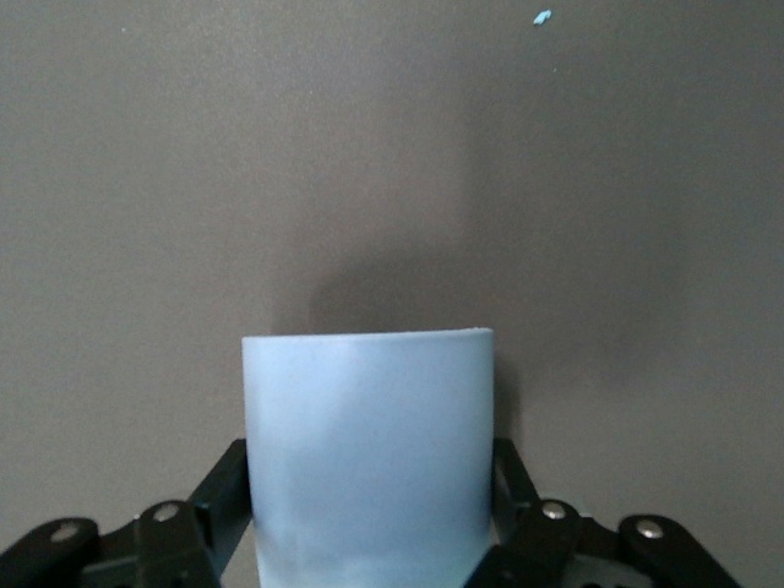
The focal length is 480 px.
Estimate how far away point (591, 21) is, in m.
0.183
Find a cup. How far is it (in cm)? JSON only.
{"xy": [369, 425], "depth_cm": 10.7}
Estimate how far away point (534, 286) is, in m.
0.185
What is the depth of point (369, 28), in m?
0.186
